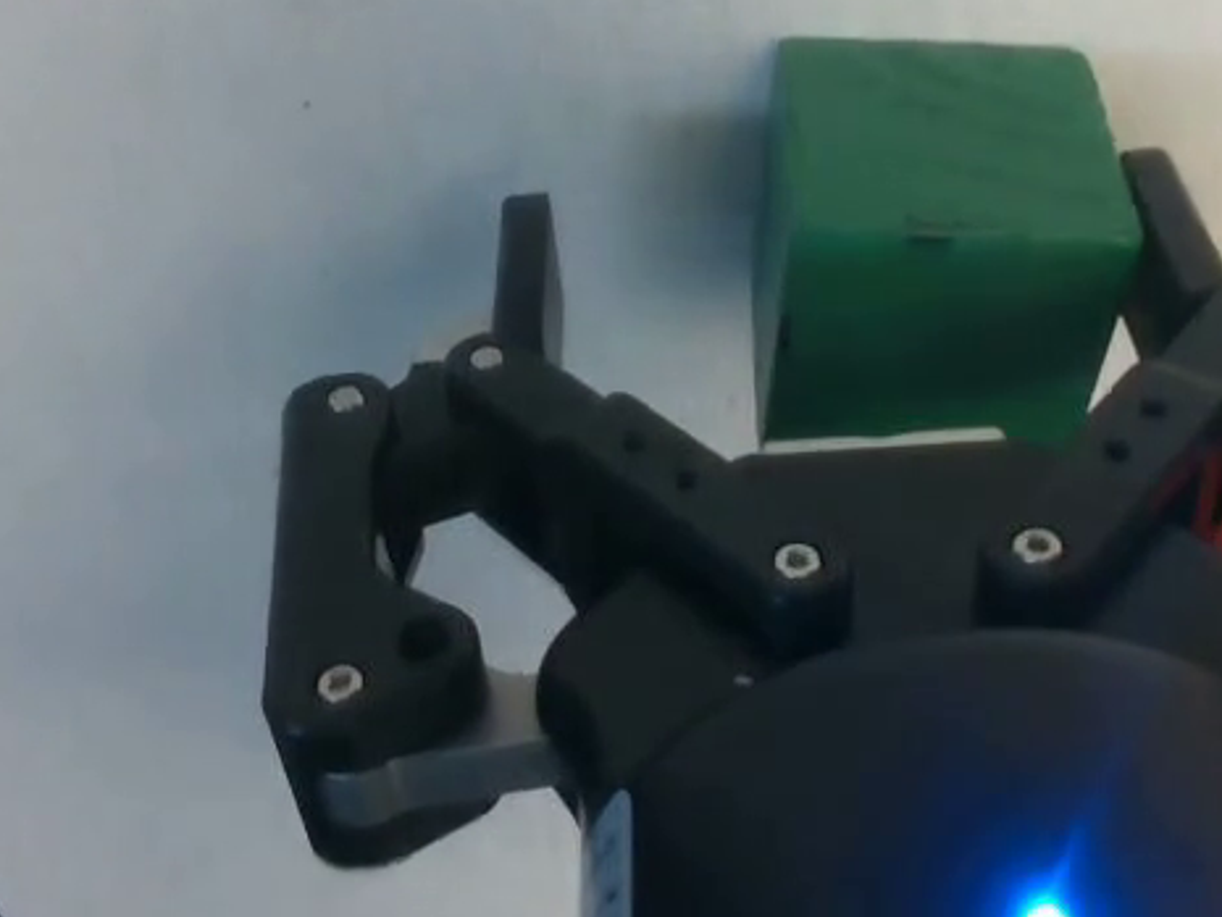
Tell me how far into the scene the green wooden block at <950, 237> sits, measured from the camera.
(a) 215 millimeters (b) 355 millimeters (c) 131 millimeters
a
